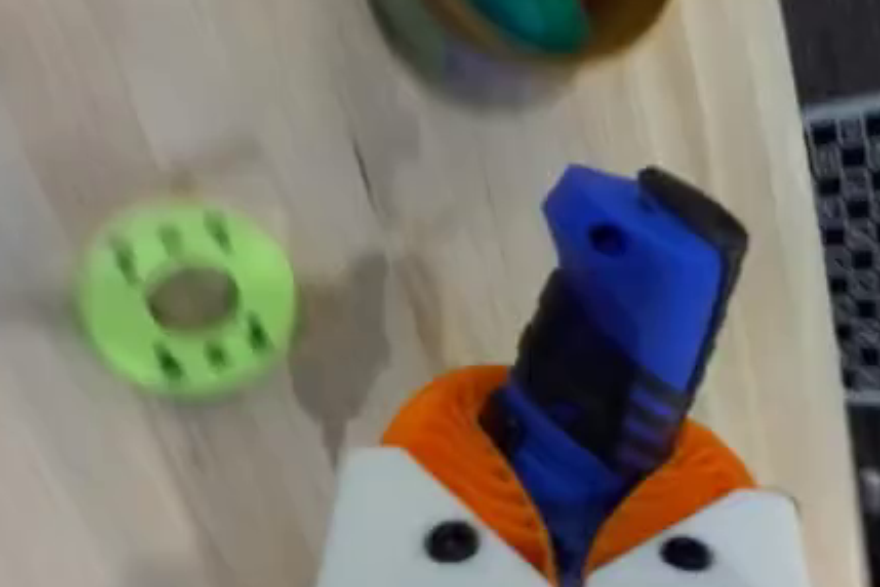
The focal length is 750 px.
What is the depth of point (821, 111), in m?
1.52
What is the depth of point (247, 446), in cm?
37.0
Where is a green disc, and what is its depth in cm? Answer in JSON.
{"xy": [187, 337], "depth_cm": 33.5}
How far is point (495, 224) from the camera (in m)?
0.42
